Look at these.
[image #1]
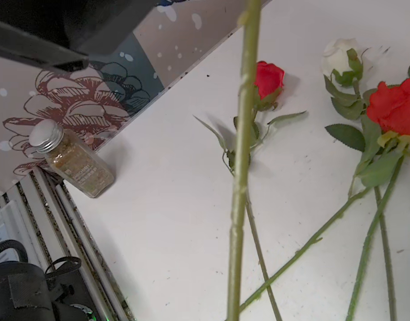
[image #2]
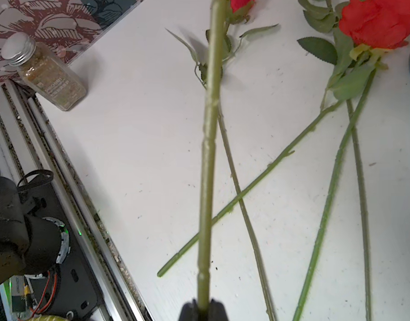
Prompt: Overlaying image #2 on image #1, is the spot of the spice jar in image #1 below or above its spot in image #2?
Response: below

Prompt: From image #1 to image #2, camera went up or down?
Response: down

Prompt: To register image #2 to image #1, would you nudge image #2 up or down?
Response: down

